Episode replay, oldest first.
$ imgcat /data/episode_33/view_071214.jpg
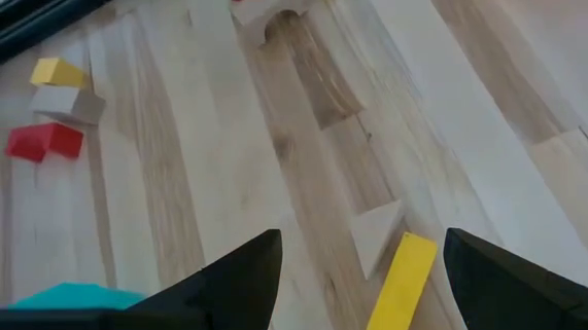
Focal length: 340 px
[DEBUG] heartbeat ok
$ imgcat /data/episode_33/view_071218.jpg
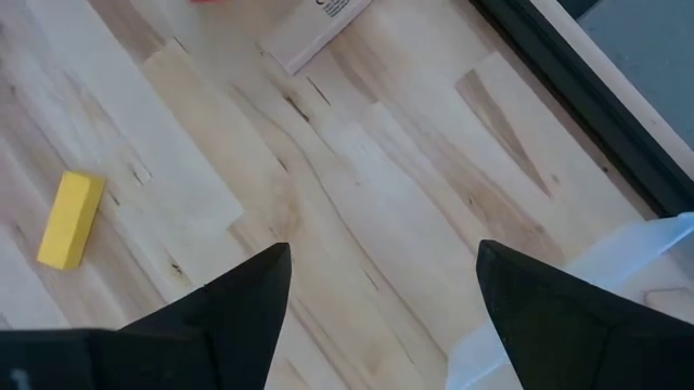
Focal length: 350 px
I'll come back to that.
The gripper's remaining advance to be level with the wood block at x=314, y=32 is 187 mm.
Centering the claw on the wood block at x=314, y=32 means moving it 38 mm to the left and 79 mm up.
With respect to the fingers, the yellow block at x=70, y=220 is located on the left.
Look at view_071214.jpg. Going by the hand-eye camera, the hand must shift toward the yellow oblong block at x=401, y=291 down.
